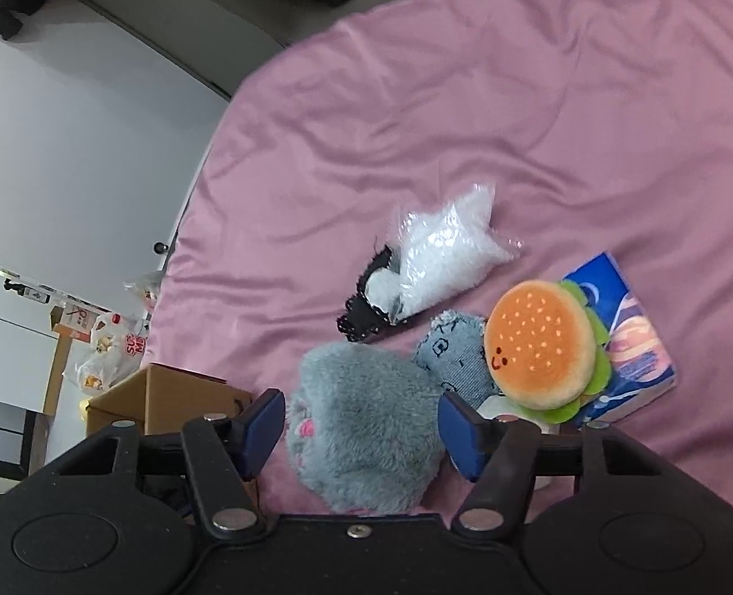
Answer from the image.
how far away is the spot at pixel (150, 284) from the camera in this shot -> ~46.1 in
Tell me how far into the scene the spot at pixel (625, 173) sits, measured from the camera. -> ~7.6 in
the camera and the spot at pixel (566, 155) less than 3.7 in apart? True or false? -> False
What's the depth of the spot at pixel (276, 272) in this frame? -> ~13.8 in
